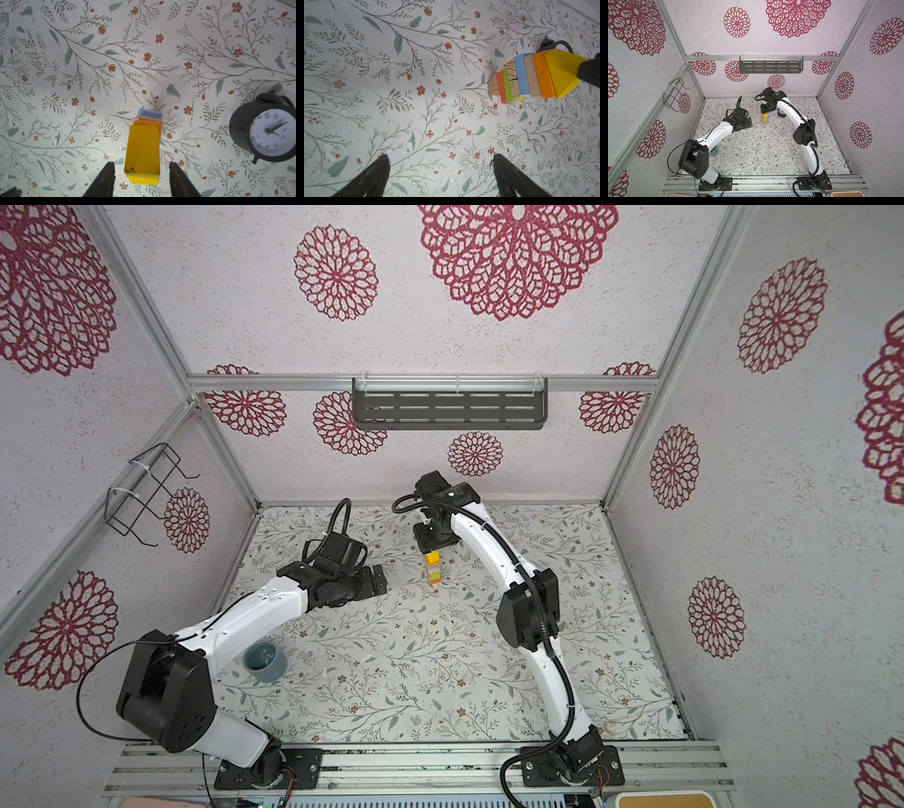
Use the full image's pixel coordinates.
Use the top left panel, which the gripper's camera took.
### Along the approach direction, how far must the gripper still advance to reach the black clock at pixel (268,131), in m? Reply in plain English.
Counting only the direction the gripper points, the black clock at pixel (268,131) is ahead of the jaw tips by 0.086 metres.

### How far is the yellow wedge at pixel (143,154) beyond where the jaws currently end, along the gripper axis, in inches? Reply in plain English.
Projected onto the approach axis, the distance from the fingertips to the yellow wedge at pixel (143,154) comes to 0.8 inches.

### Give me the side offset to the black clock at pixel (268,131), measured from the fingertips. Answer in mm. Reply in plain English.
The TCP must translate sideways to align with the black clock at pixel (268,131), by 206 millimetres right.

